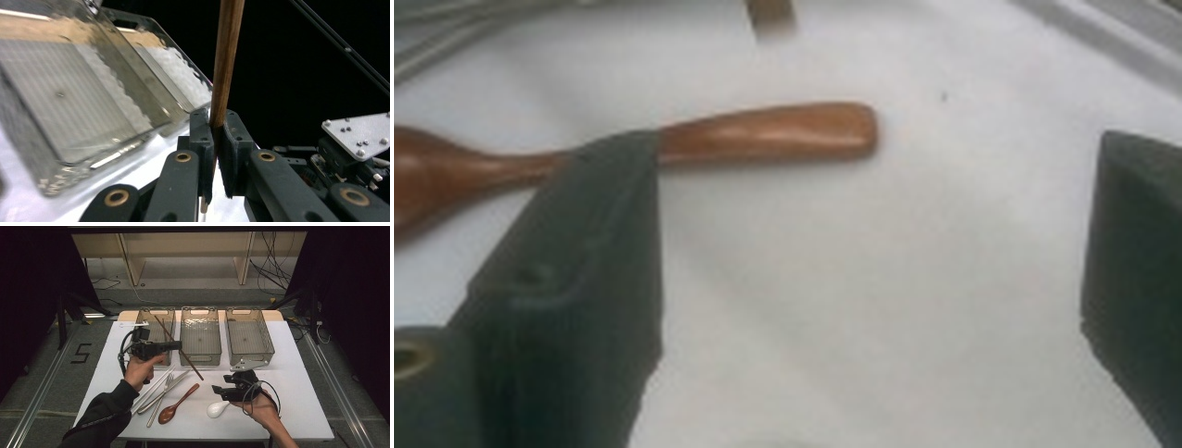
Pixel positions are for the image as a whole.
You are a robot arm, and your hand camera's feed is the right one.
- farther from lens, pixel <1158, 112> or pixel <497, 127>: Pixel <497, 127>
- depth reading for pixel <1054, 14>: 25 centimetres
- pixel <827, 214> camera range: 23 centimetres
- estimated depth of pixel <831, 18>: 26 centimetres
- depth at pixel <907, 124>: 24 centimetres
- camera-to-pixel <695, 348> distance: 22 centimetres
